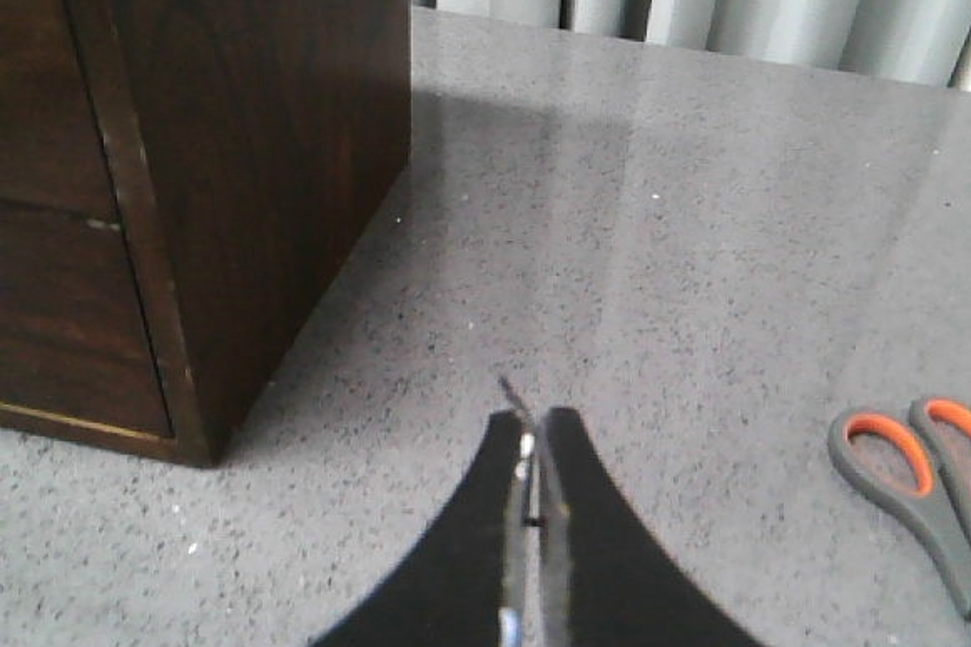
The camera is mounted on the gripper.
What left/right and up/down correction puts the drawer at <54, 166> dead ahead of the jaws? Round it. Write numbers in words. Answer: left fourteen centimetres; up one centimetre
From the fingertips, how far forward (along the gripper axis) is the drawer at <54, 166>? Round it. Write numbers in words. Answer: fourteen centimetres
